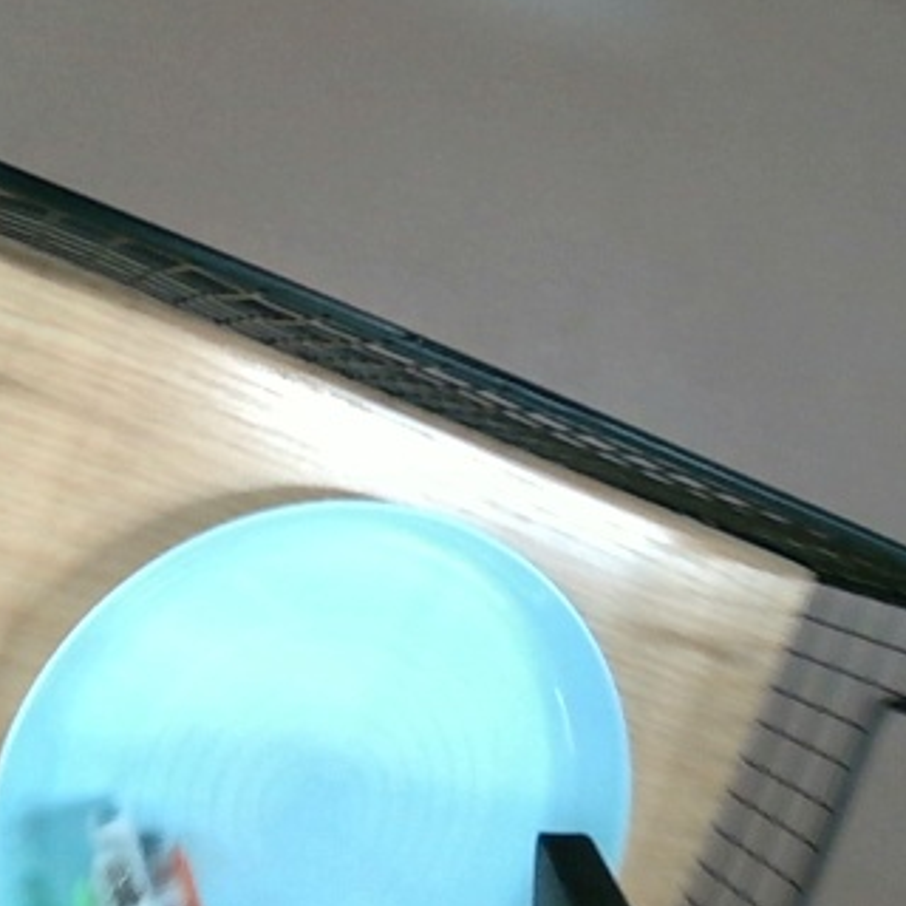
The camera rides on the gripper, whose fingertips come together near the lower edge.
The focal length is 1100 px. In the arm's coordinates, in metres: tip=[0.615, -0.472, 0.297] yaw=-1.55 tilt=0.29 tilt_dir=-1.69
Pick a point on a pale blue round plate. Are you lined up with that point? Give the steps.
Pale blue round plate: at (349, 697)
Going straight down, the gripper lands at: (113, 661)
Error right in the picture ~ 0.067 m
Error up in the picture ~ -0.018 m
Picture right, in the arm's axes = (cos(yaw), sin(yaw)) = (cos(-1.55), sin(-1.55)) = (0.021, -1.000)
Picture up, in the arm's axes = (-sin(yaw), cos(yaw)) = (1.000, 0.021)
Move = error right * picture right + error up * picture up = 0.067 * (0.021, -1.000) + (-0.018) * (1.000, 0.021) = (-0.017, -0.067) m
Target = tip + move = (0.615, -0.472) + (-0.017, -0.067) = (0.598, -0.539) m
Length of the move = sqrt((-0.017)**2 + (-0.067)**2) = 0.069 m
Lined up (within 0.02 m)? 0.069 >= 0.02, so no
